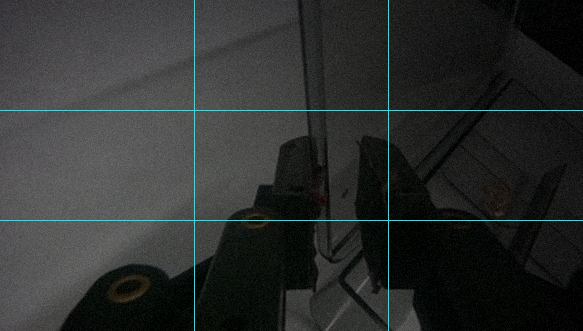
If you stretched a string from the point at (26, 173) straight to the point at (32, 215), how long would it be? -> 1.9 centimeters
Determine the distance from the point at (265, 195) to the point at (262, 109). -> 11.3 centimeters
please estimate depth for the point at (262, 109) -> 19.6 centimeters
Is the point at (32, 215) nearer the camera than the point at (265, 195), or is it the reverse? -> the point at (265, 195)
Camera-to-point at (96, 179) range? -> 15.0 centimeters
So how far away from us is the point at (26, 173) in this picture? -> 14.4 centimeters
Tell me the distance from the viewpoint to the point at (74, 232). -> 13.7 centimeters
